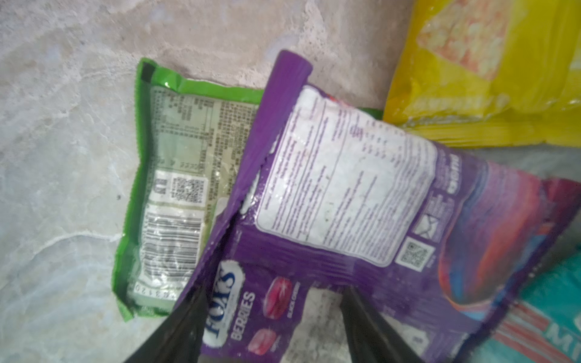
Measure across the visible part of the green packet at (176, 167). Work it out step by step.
Real size ~ 11.7 cm
Endpoints: (136, 314), (200, 80)
Size in the image = sqrt((200 - 136)**2 + (314 - 80)**2) = 243 px
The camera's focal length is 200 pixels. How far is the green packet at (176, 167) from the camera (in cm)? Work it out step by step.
Distance from the camera = focal length * real size / size in the image = 200 * 11.7 / 243 = 9.6 cm
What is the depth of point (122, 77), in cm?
10.9
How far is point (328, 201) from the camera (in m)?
0.079
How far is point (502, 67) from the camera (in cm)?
9.3
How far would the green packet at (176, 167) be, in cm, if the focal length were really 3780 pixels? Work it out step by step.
Distance from the camera = focal length * real size / size in the image = 3780 * 11.7 / 243 = 182.0 cm
